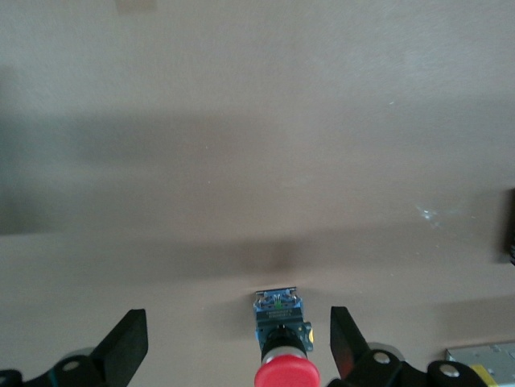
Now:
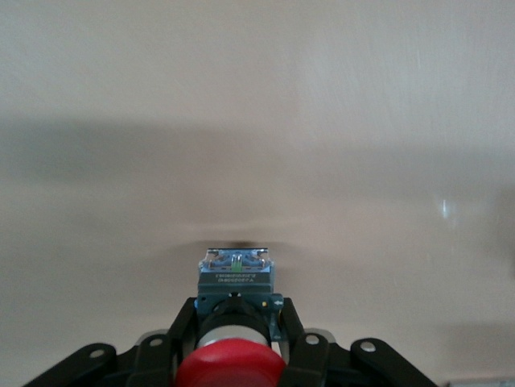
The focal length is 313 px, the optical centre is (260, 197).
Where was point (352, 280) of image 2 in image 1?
[357, 277]
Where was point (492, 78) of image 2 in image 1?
[455, 109]
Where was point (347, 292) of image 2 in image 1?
[354, 286]
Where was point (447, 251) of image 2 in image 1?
[433, 247]
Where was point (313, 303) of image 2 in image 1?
[327, 296]
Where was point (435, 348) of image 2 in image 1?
[432, 323]
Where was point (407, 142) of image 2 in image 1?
[390, 166]
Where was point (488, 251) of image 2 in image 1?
[468, 244]
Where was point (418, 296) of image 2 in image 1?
[413, 284]
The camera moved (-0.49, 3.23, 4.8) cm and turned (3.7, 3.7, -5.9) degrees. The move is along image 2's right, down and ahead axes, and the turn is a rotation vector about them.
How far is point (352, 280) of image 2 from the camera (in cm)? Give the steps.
In image 1: (357, 277)
Lens distortion: small
Corrected for the turn = (357, 277) rotated by (-3.7, -3.7, 5.9) degrees = (327, 306)
Parallax in y = 306 − 280 = 26 px
Pixels from centre = 306 − 197 = 109 px
Depth = (focal length × move down − pixels from centre × move ahead) ÷ parallax = (313 × 3.23 − 109 × 4.8) ÷ 26 = (1010.99 − 523.2) ÷ 26 = 487.79 ÷ 26 = 18.8 cm
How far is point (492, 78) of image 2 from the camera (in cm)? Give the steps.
In image 1: (455, 109)
Lens distortion: small
Corrected for the turn = (455, 109) rotated by (-3.7, -3.7, 5.9) degrees = (432, 152)
Parallax in y = 152 − 78 = 74 px
Pixels from centre = 152 − 197 = -45 px
Depth = (focal length × move down − pixels from centre × move ahead) ÷ parallax = (313 × 3.23 − (-45) × 4.8) ÷ 74 = (1010.99 − (-216)) ÷ 74 = 1226.99 ÷ 74 = 16.6 cm
